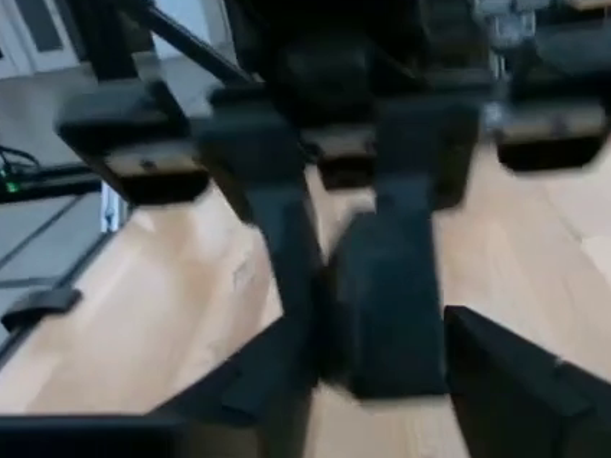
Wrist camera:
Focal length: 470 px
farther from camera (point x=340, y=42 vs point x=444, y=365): Point x=340, y=42.
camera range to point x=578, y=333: 26.2cm.
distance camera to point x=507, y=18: 185.1cm.
